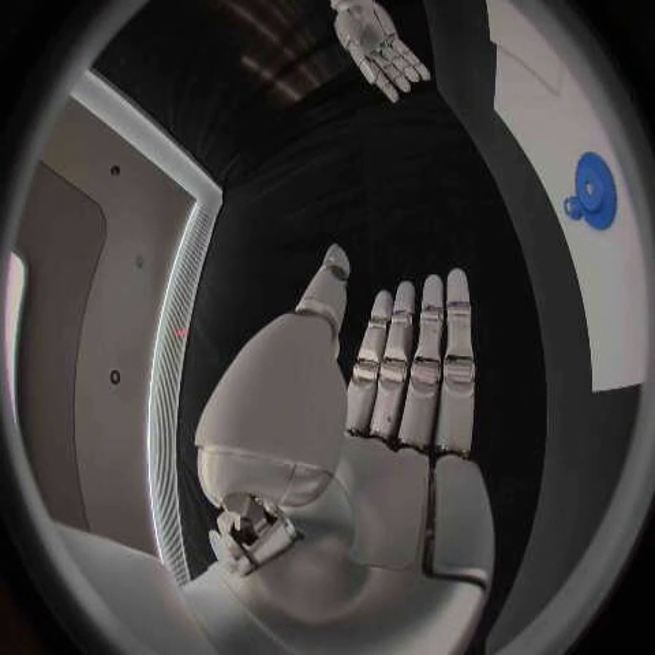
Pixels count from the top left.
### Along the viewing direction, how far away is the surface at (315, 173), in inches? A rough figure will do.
37 inches.

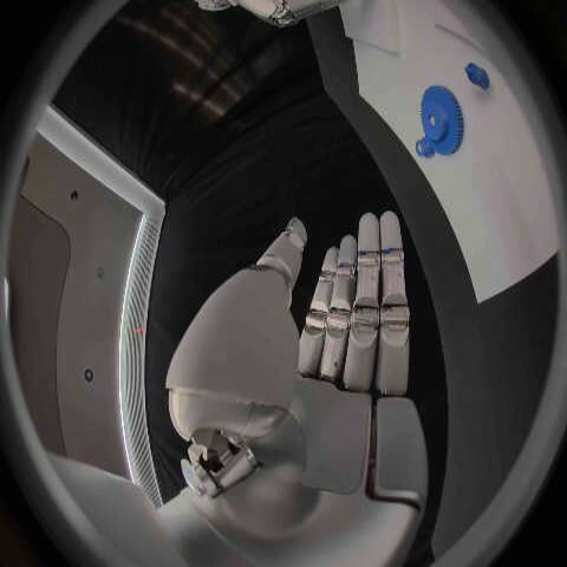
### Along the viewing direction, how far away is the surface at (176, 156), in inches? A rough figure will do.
42 inches.

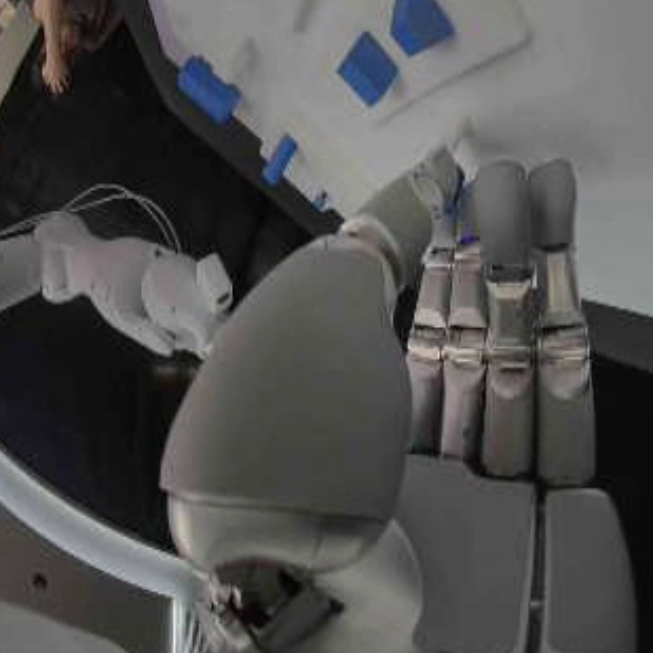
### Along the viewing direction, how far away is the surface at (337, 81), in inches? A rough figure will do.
5 inches.

